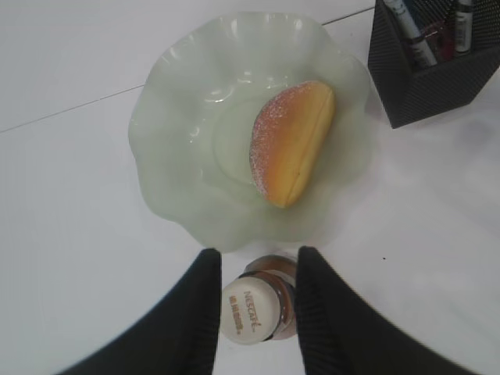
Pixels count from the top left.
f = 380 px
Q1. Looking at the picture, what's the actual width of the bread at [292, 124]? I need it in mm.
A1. 59 mm wide.

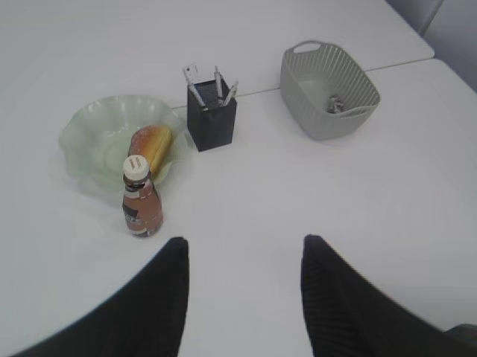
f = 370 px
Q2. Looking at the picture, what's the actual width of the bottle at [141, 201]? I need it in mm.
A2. 47 mm wide.

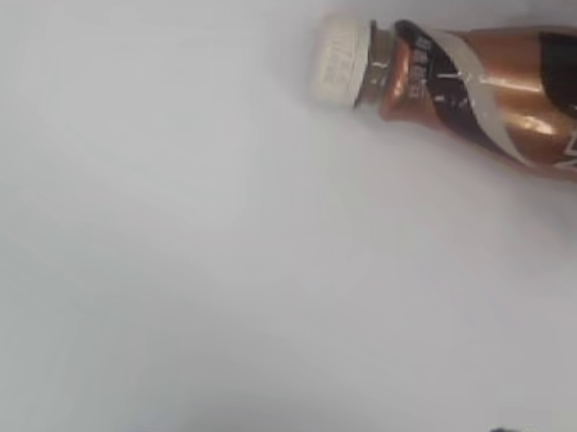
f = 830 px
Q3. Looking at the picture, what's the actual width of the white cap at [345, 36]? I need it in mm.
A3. 19 mm wide.

